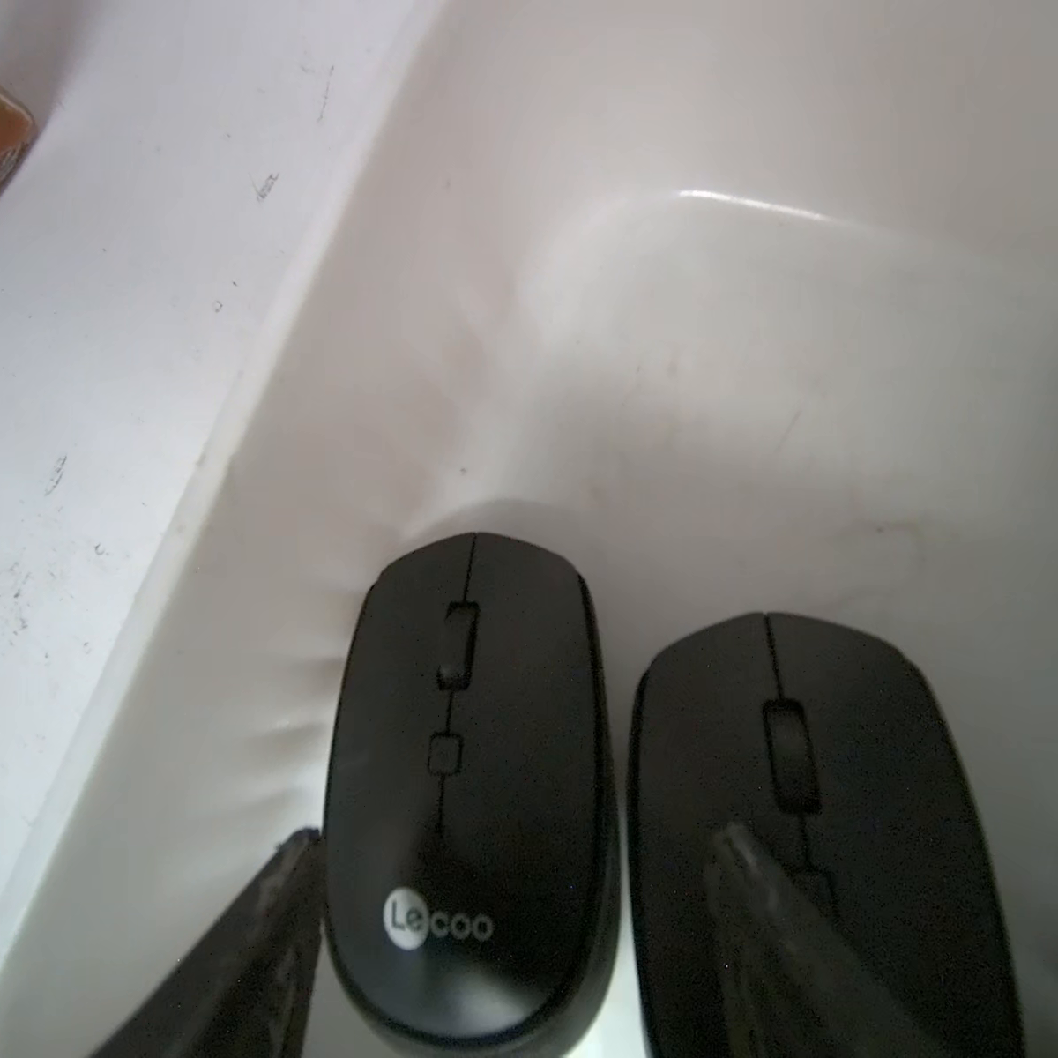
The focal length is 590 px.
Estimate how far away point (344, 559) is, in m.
0.134
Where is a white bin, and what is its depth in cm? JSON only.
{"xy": [775, 319], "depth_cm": 13.5}
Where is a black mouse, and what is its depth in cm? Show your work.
Position in the image: (470, 734)
Edge pixels: (325, 795), (615, 795)
Apparent size = 615 - 325 = 290 px
Real size ≈ 5.8 cm
Distance from the camera = focal length * real size / apparent size = 590 * 5.8 / 290 = 11.8 cm
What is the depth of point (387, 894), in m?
0.110
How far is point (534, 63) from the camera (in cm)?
11.0
